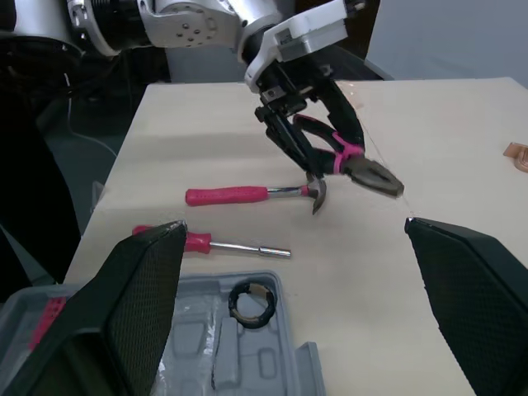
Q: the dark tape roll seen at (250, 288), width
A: I'd put it at 42mm.
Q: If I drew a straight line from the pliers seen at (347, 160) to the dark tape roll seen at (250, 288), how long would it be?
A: They're about 147mm apart.
